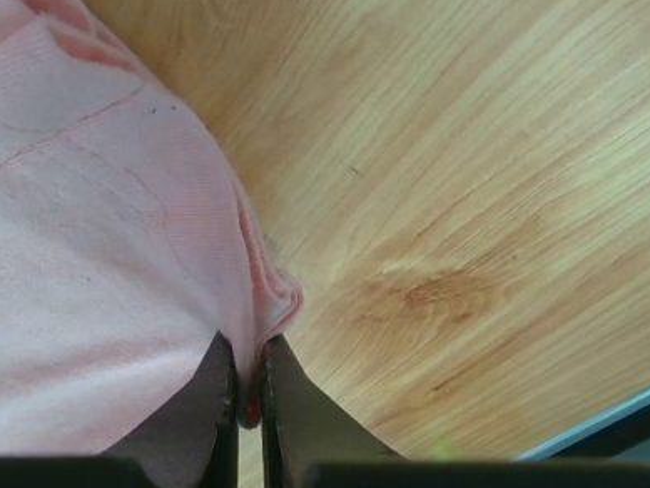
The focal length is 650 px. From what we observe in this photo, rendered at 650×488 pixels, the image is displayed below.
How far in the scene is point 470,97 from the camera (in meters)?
0.128

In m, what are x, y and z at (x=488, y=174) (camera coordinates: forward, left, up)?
(0.144, -0.035, 0.015)

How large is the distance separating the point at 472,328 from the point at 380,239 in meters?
0.052

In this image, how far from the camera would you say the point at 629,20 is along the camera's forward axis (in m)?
0.123

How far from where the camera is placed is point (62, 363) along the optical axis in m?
0.156

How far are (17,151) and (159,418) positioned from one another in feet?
0.193

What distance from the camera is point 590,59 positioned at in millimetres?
128

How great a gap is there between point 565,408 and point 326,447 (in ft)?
0.585

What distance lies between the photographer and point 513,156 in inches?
5.56

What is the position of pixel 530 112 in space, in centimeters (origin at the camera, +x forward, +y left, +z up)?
(13.4, -4.0, 2.6)

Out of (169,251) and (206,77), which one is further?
(169,251)

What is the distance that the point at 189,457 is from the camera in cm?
7.6

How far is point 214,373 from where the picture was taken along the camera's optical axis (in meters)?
0.112

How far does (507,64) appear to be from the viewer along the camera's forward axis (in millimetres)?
124

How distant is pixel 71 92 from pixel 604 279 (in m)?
0.145

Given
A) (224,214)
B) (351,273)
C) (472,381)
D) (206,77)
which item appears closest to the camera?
(206,77)

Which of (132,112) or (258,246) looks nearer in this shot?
(132,112)

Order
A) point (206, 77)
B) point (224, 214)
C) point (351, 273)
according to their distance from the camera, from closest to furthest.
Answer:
1. point (206, 77)
2. point (224, 214)
3. point (351, 273)

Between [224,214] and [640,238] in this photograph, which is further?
[640,238]

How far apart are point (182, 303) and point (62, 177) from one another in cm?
4.1

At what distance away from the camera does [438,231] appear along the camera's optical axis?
15.3cm

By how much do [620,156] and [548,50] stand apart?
38mm

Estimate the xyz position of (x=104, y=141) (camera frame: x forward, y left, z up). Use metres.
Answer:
(0.118, 0.041, 0.019)
